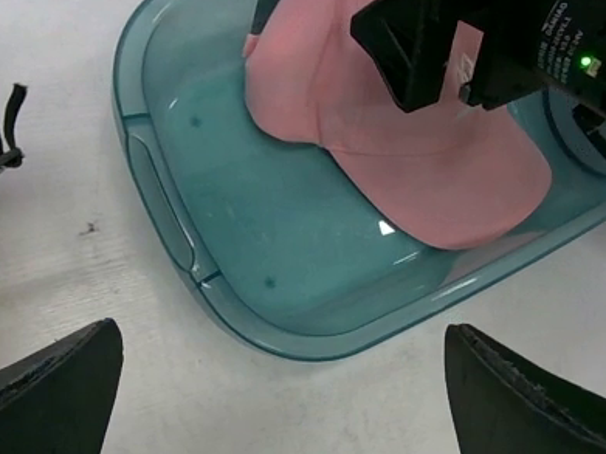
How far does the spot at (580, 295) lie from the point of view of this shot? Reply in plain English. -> 51.9 cm or so.
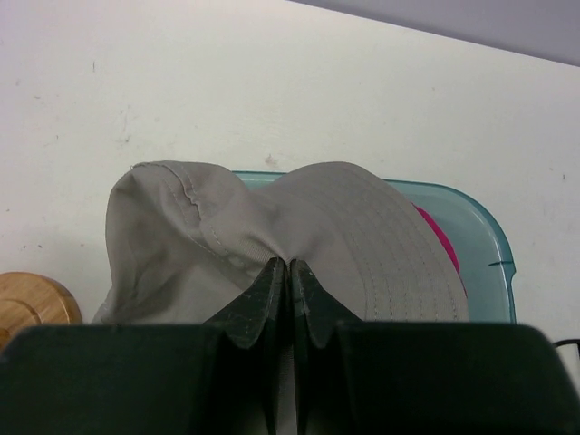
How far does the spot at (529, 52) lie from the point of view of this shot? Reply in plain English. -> 49.1 cm or so.
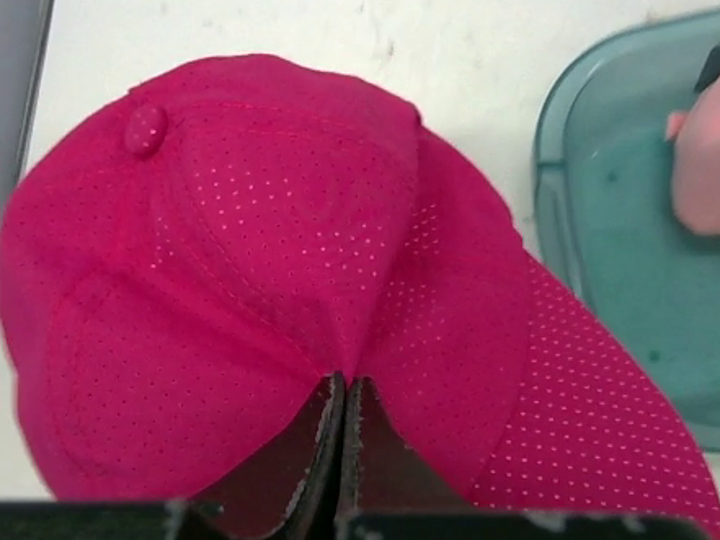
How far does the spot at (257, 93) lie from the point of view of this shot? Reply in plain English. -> 18.8 cm or so.
